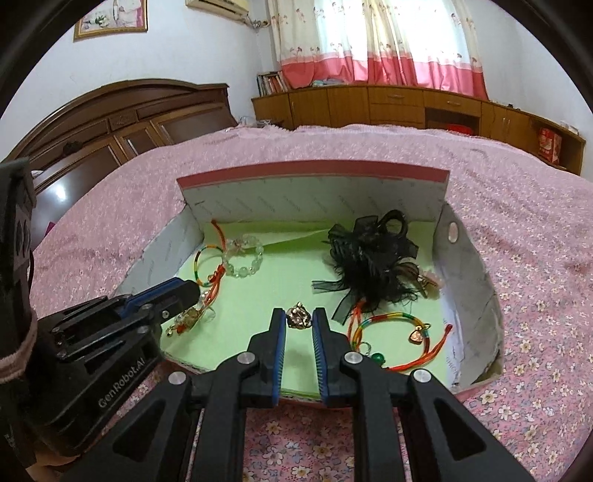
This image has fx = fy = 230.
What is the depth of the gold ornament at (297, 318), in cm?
13.3
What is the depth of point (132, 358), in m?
0.073
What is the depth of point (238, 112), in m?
1.736
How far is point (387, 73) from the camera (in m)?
1.556
